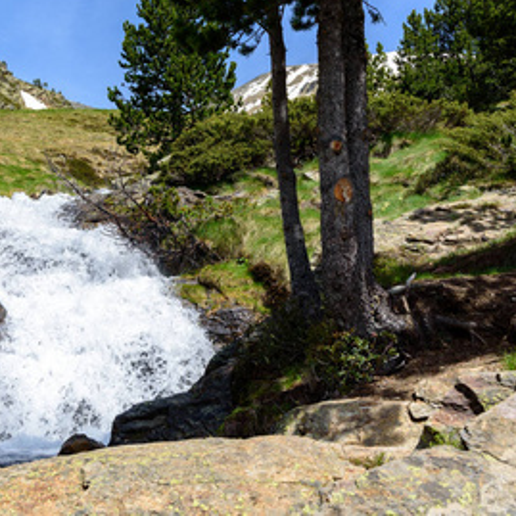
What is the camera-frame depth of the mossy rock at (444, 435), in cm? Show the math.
Edge pixels: (417, 445), (465, 446)
True size across the line of sight ≈ 34.2 cm
Apparent size = √((465 - 417)² + (446 - 445)²) = 48 px
Focal length ≈ 460 px
Distance from the camera = focal length × true size / apparent size = 460 × 34.2 / 48 = 327.8 cm
